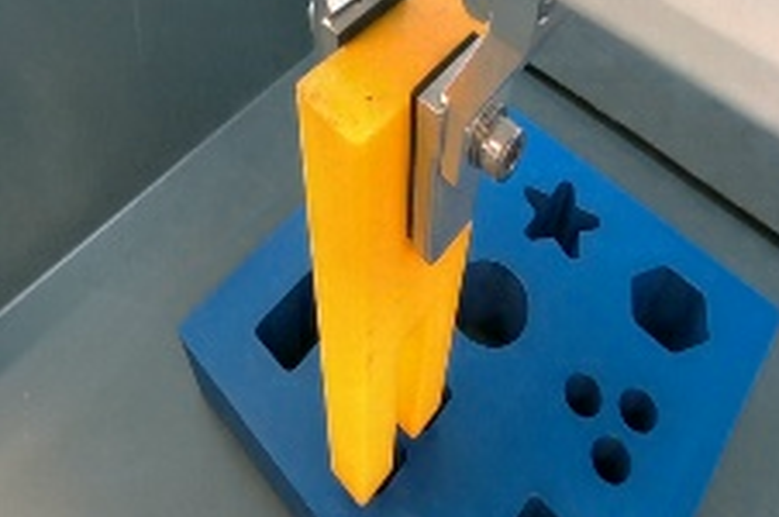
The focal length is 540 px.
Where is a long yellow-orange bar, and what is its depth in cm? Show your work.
Location: (387, 318)
Edges: (372, 498), (387, 16)
Apparent size = sqrt((387 - 372)**2 + (498 - 16)**2) = 482 px
Physical size ~ 14.9 cm
Depth = focal length * physical size / apparent size = 540 * 14.9 / 482 = 16.7 cm
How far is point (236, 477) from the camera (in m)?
0.294
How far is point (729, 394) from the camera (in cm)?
26.3
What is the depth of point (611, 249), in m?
0.301
